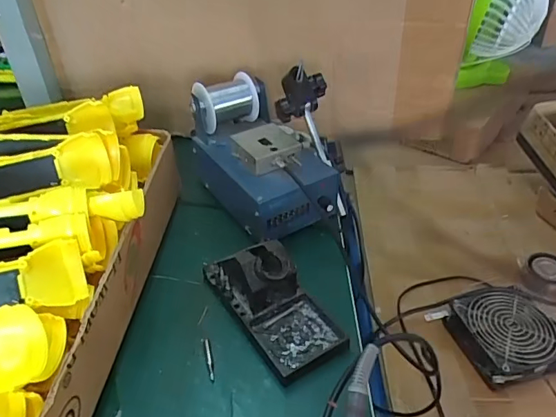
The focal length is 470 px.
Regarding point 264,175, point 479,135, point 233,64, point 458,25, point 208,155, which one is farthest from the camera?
point 479,135

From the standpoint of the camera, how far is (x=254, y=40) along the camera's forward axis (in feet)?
2.14

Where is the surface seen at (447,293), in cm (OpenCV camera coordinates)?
(26.7, 13.5, 74.3)

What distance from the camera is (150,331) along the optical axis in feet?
1.54

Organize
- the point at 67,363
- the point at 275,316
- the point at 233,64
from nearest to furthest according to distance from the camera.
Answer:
the point at 67,363, the point at 275,316, the point at 233,64

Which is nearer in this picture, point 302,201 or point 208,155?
point 302,201

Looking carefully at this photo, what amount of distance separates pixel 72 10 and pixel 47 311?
56.9 cm

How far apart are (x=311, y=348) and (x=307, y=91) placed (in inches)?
12.87

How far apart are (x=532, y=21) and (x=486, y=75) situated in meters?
0.16

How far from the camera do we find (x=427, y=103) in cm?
78.4

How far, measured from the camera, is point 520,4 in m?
1.07

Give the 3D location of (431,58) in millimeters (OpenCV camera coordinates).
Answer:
(226, -221, 693)

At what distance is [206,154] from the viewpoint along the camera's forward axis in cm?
60.8

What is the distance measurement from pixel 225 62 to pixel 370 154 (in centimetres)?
37.6

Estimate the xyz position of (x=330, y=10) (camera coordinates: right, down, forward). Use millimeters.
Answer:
(55, -206, 490)

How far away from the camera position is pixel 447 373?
0.63 m

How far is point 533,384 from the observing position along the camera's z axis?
601 millimetres

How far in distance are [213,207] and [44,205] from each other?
10.07 inches

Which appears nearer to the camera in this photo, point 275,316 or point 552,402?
point 275,316

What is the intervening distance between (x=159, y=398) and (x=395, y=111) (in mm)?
560

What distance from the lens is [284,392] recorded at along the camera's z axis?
412mm

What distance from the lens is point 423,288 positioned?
2.434 feet

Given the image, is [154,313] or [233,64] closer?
[154,313]
